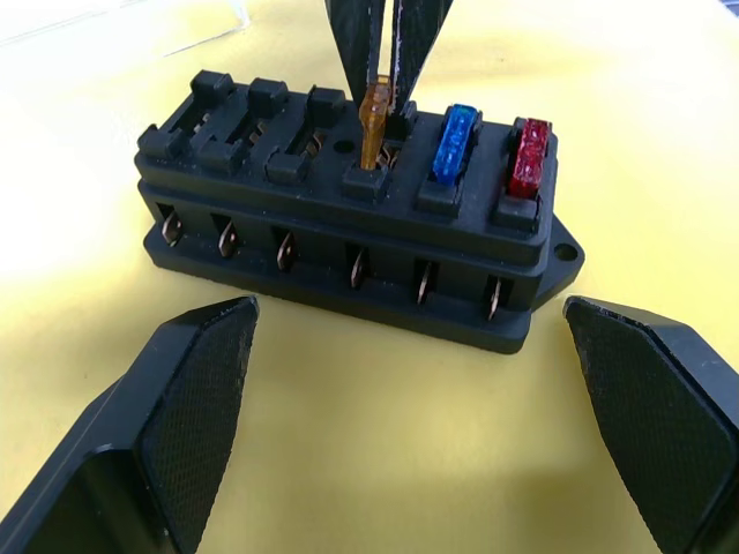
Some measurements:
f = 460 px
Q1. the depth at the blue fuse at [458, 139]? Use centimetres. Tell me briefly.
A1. Roughly 9.5 cm from the viewpoint.

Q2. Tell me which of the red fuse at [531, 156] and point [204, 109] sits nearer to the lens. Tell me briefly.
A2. The closer one is the red fuse at [531, 156].

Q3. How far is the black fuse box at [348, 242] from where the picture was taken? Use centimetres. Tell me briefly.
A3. 9.9 cm or so.

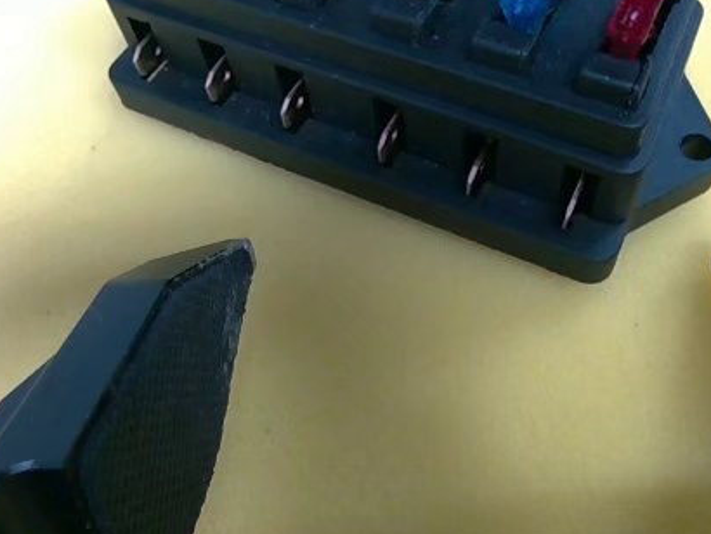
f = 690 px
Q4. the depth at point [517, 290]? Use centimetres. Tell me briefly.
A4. Roughly 11.2 cm from the viewpoint.

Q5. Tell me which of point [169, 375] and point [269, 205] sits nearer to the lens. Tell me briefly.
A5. The closer one is point [169, 375].

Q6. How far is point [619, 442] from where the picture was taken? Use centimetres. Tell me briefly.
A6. 9.8 cm or so.

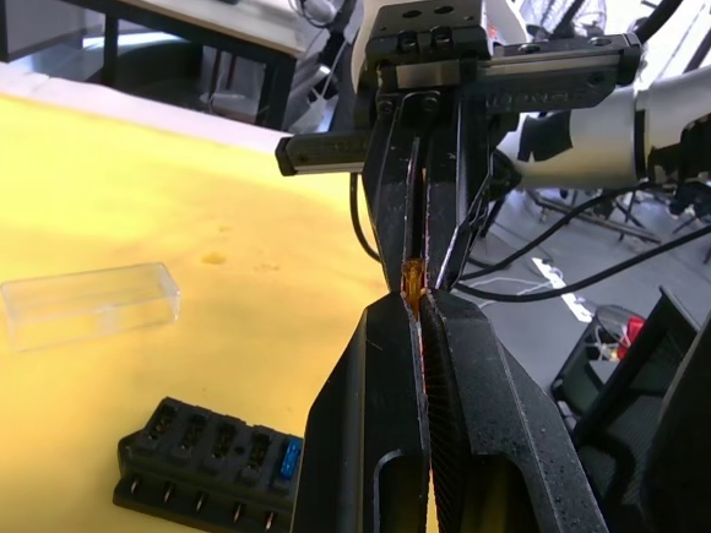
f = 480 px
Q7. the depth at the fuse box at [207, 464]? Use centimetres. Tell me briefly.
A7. Roughly 20.7 cm from the viewpoint.

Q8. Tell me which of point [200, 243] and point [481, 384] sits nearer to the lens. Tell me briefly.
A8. The closer one is point [481, 384].

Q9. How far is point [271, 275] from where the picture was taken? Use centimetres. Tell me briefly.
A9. 37.7 cm or so.

